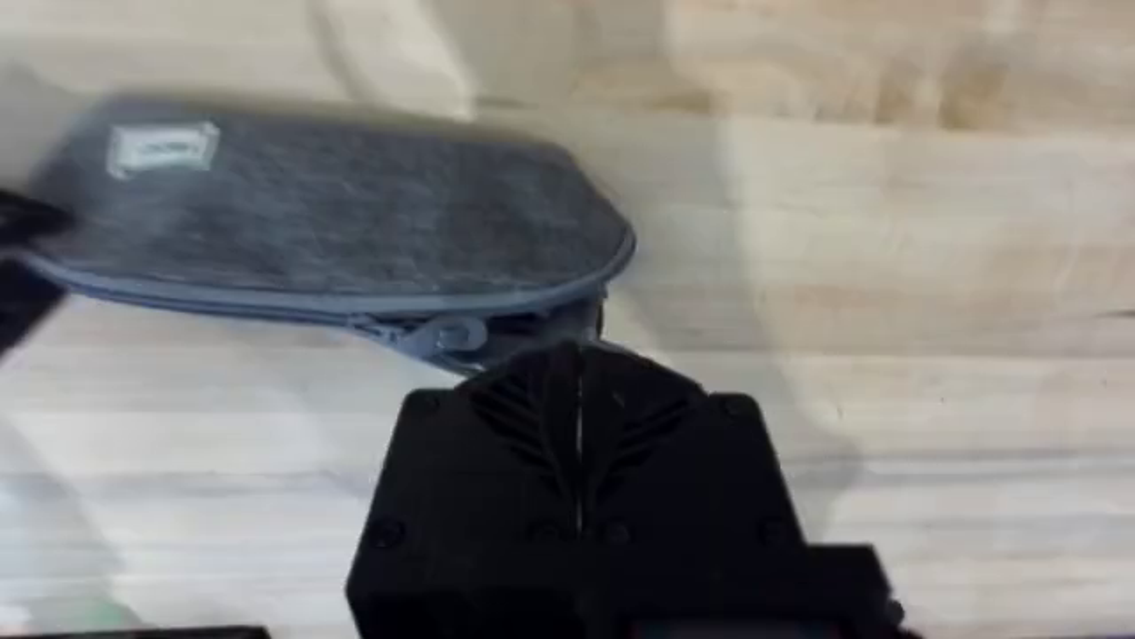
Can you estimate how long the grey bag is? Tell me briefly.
I make the grey bag about 210 mm.
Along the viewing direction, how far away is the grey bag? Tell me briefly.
The grey bag sits about 246 mm away.
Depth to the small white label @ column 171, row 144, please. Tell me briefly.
The camera is 246 mm from the small white label @ column 171, row 144.
